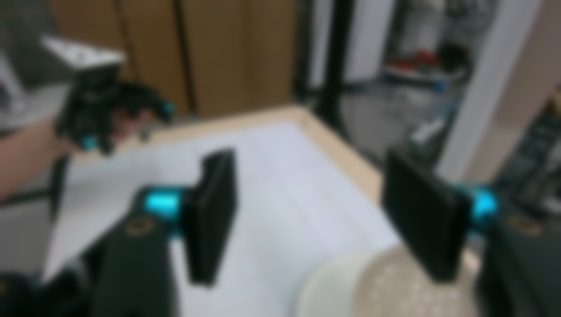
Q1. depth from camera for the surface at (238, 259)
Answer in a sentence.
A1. Looking through the camera, the surface at (238, 259) is about 0.4 m away.

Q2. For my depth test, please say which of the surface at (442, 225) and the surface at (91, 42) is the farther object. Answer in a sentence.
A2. Of the two, the surface at (442, 225) and the surface at (91, 42), the farther is the surface at (91, 42).

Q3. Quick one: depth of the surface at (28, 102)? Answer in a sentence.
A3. The distance from the camera to the surface at (28, 102) is 2.2 m.

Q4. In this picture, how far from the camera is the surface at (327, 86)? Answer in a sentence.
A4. Seen from the camera, the surface at (327, 86) lies at a depth of 1.6 m.

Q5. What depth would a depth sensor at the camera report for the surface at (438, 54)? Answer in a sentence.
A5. In camera coordinates, the surface at (438, 54) has a depth of 2.9 m.

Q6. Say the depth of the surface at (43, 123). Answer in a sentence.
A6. Measured from the camera, the surface at (43, 123) is 0.4 m away.

